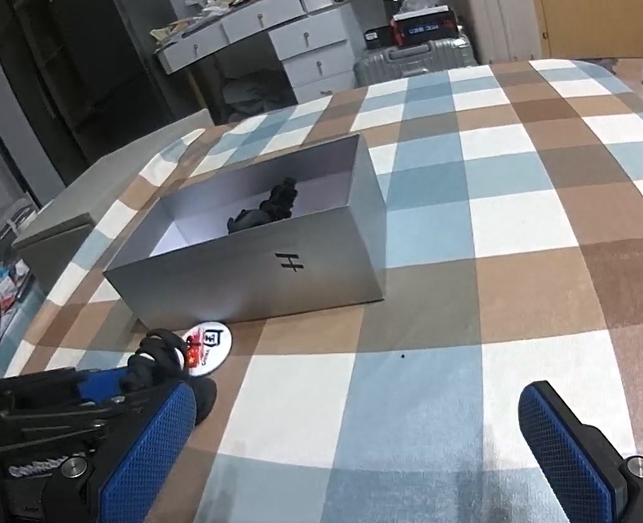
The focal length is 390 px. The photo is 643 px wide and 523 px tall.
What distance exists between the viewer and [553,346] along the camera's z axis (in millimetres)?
151

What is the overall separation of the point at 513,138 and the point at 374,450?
28.8cm

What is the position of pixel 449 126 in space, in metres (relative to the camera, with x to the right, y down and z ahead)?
(0.128, -0.138, 0.363)

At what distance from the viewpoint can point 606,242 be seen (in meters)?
0.18

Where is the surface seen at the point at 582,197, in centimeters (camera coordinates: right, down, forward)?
(17.4, -4.4, 21.6)

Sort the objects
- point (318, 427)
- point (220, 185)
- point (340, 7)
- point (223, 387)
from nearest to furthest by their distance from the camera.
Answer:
point (318, 427)
point (223, 387)
point (220, 185)
point (340, 7)

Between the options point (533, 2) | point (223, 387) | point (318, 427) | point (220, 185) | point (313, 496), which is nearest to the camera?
point (313, 496)

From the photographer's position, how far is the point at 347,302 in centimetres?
22.1

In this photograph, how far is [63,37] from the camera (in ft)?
5.35

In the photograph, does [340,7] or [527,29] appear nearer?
[527,29]

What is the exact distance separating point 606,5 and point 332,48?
1.55 metres

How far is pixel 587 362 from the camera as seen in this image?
13.8cm

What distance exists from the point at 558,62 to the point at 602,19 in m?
1.83

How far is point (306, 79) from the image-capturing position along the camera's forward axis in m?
1.68

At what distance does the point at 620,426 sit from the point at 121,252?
1.021 feet

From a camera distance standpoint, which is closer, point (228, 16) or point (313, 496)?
point (313, 496)

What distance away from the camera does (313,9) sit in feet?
4.76

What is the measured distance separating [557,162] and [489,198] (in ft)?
0.24

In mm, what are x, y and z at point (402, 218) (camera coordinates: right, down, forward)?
(57, -31, 270)

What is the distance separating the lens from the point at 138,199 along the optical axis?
21.22 inches

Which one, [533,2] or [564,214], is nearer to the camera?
[564,214]

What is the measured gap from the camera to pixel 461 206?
0.26 meters

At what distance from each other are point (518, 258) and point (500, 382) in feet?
0.27
